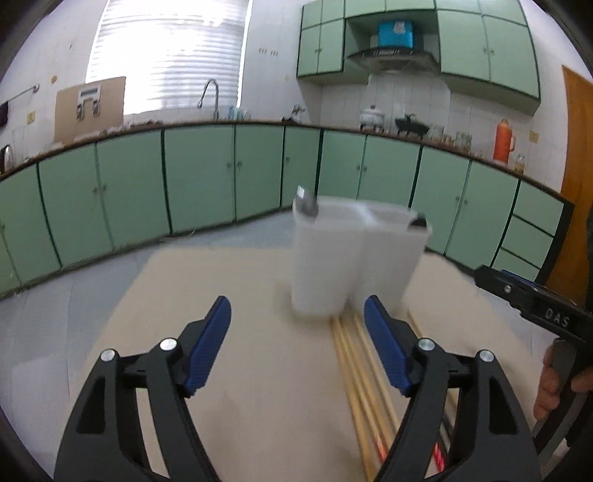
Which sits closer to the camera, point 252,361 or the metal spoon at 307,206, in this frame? point 252,361
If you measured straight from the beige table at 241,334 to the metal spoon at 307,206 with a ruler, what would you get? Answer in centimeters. 15.5
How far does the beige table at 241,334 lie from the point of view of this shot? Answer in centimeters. 22.6
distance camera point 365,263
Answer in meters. 0.231
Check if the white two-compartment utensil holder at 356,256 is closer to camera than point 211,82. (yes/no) Yes
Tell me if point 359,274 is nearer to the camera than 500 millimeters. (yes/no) Yes
